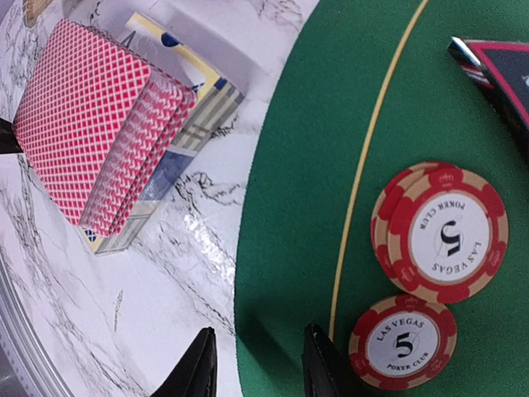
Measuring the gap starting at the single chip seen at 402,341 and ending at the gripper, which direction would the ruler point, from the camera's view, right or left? Left
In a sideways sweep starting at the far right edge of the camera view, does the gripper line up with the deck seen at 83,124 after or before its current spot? After
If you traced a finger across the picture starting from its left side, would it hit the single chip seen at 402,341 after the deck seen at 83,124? Yes
